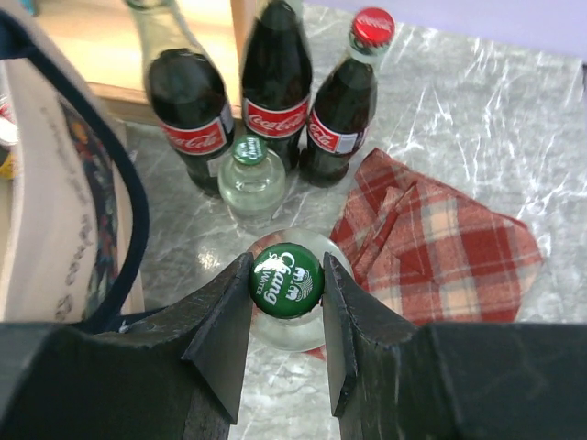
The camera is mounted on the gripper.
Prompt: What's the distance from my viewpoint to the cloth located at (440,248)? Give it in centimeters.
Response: Estimated at 41.5 cm.

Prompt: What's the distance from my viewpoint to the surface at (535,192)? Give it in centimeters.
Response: Around 48.2 cm.

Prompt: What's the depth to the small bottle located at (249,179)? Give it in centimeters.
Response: Looks like 30.8 cm.

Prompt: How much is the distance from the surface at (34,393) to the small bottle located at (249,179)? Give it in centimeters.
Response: It's about 27.7 cm.

